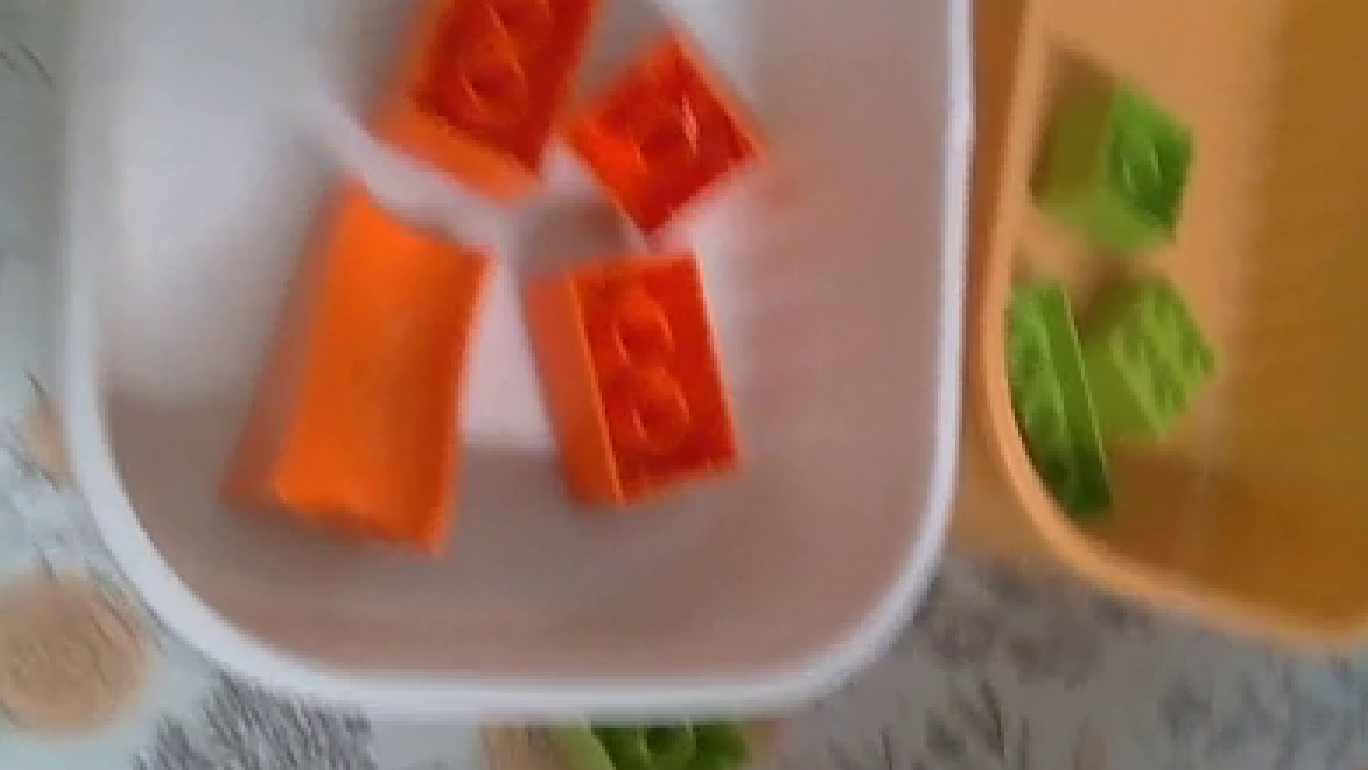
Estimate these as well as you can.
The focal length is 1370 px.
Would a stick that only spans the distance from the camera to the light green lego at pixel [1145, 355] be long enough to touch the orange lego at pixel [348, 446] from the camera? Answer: yes
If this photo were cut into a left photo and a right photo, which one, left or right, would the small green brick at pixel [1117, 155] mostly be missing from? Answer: left
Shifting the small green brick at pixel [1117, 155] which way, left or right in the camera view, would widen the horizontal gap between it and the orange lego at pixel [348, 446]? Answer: right
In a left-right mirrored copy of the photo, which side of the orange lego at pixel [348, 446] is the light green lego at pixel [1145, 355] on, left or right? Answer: left
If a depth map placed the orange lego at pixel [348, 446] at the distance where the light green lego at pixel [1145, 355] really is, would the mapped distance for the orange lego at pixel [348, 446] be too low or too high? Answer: too high
